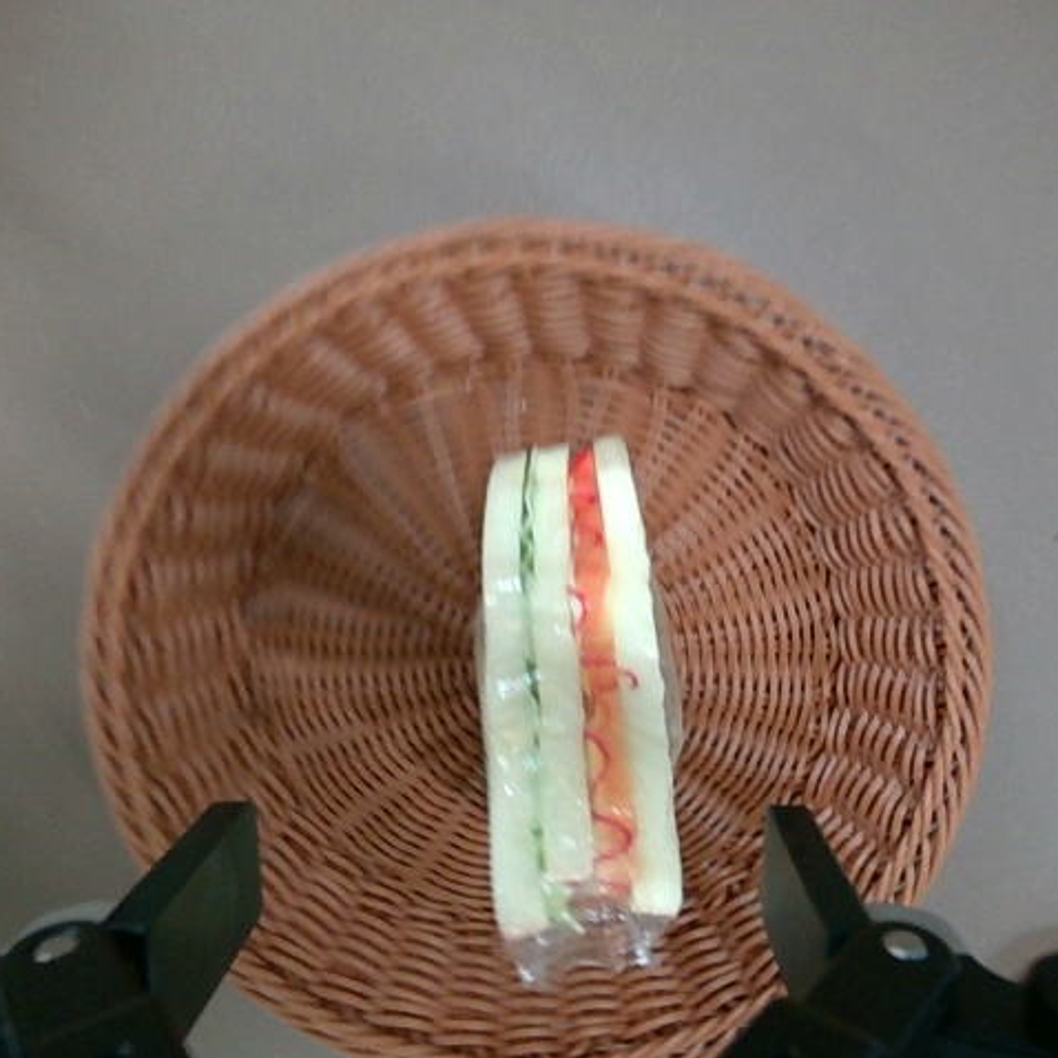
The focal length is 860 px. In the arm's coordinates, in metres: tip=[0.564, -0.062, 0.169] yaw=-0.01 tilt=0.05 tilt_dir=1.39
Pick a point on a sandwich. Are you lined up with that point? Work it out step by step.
Sandwich: at (576, 709)
Where the gripper would land: (532, 709)
Gap right in the picture ≈ 0.012 m
Gap up in the picture ≈ 0.000 m
Picture right, in the arm's axes = (cos(yaw), sin(yaw)) = (cos(-0.01), sin(-0.01)) = (1.000, -0.010)
Picture up, in the arm's axes = (-sin(yaw), cos(yaw)) = (0.010, 1.000)
Move = gap right * picture right + gap up * picture up = 0.012 * (1.000, -0.010) + 0.000 * (0.010, 1.000) = (0.012, 0.000) m
Target = tip + move = (0.564, -0.062) + (0.012, 0.000) = (0.576, -0.062) m
Length of the move = sqrt(0.012^2 + 0.000^2) = 0.012 m
Lined up (within 0.02 m)? 0.012 < 0.02, so yes
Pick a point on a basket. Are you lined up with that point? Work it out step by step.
Basket: at (266, 576)
Where the gripper would land: (532, 709)
Gap right in the picture ≈ -0.101 m
Gap up in the picture ≈ 0.023 m
Picture right, in the arm's axes = (cos(yaw), sin(yaw)) = (cos(-0.01), sin(-0.01)) = (1.000, -0.010)
Picture up, in the arm's axes = (-sin(yaw), cos(yaw)) = (0.010, 1.000)
Move = gap right * picture right + gap up * picture up = -0.101 * (1.000, -0.010) + 0.023 * (0.010, 1.000) = (-0.101, 0.024) m
Target = tip + move = (0.564, -0.062) + (-0.101, 0.024) = (0.463, -0.038) m
Length of the move = sqrt((-0.101)^2 + 0.024^2) = 0.104 m
Lined up (within 0.02 m)? 0.104 >= 0.02, so no
